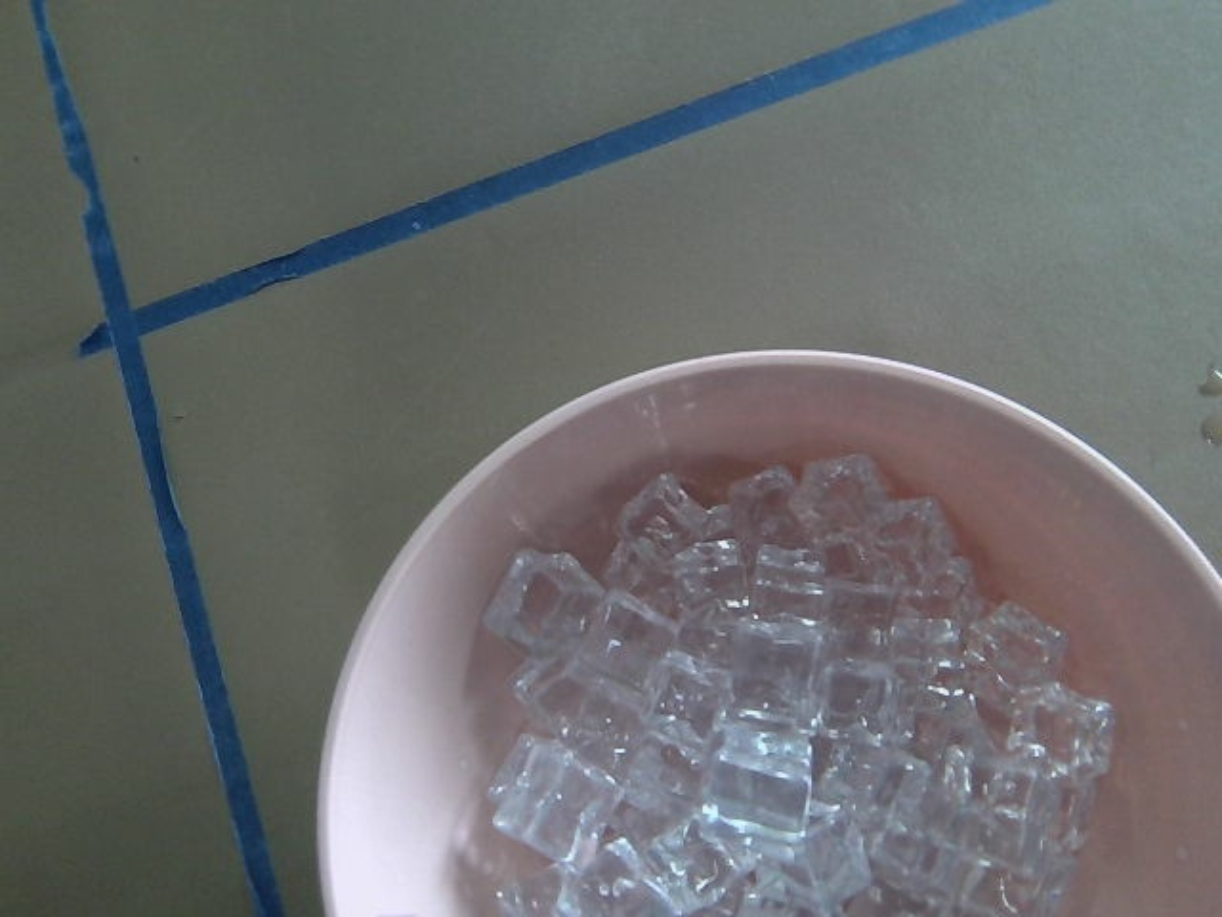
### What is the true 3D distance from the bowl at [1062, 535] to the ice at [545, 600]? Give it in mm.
About 132 millimeters apart.

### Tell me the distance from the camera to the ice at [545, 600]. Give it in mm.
Maybe 247 millimeters.

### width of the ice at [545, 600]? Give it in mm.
Around 26 millimeters, I'd say.

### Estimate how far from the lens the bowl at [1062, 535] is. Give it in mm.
Looks like 204 millimeters.

